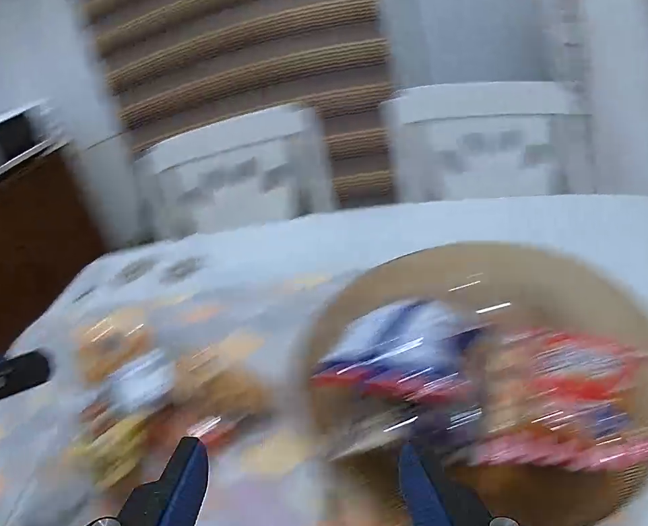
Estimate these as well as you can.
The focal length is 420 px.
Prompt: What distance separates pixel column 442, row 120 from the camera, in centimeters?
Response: roughly 70.6 cm

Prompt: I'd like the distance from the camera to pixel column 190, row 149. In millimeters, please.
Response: roughly 810 mm

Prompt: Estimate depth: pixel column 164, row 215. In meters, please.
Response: roughly 0.864 m

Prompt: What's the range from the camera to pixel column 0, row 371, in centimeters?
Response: roughly 15.4 cm

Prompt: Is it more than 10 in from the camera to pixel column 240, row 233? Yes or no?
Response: yes

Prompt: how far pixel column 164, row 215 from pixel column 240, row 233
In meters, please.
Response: roughly 0.274 m

